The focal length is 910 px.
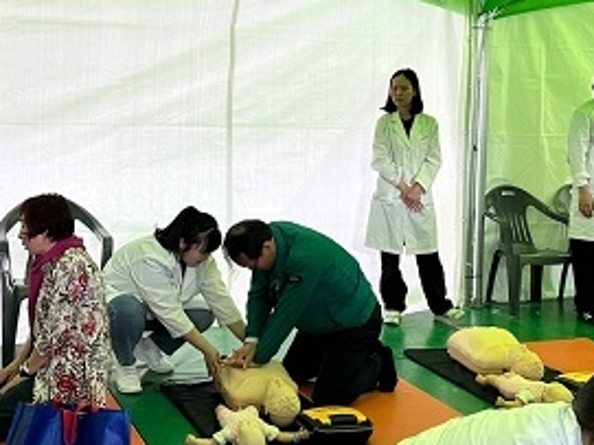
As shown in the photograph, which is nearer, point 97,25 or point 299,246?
point 299,246

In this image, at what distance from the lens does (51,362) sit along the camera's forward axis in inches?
105

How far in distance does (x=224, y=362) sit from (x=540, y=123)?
3238 mm

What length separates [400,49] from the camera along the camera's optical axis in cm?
569

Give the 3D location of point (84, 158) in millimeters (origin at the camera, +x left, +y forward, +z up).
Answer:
(1149, 4918, 343)

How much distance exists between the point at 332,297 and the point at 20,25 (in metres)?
2.19

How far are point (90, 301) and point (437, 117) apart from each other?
11.7ft

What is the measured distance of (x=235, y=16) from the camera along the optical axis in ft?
17.1

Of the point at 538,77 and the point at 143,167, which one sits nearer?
the point at 143,167

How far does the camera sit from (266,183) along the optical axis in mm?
5397

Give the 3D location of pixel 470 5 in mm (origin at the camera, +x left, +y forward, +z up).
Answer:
(-1091, 5802, 1368)

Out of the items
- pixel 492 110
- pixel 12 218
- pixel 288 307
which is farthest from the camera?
pixel 492 110

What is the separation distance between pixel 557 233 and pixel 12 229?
369 cm

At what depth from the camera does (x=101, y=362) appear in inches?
105

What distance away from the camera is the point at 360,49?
5.56 metres

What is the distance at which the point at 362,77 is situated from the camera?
220 inches

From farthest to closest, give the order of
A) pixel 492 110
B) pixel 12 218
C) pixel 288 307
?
pixel 492 110 → pixel 12 218 → pixel 288 307

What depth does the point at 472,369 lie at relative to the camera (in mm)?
4546

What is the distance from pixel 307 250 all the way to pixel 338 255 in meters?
0.17

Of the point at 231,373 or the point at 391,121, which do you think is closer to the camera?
the point at 231,373

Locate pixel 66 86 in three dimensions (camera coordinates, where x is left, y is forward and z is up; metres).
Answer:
(1.22, 4.84, 0.72)

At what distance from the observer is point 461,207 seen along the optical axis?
19.5ft

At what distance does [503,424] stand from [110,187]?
11.3ft
